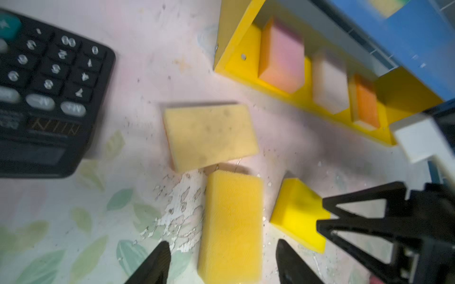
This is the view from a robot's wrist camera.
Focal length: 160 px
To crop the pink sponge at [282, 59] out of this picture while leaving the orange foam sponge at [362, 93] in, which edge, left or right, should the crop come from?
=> Left.
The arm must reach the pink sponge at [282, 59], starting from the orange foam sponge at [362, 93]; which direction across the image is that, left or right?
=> Left.
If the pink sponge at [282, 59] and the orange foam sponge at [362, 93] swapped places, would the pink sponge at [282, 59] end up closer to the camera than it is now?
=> No.
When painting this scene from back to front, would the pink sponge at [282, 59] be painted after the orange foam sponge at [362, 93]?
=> Yes.
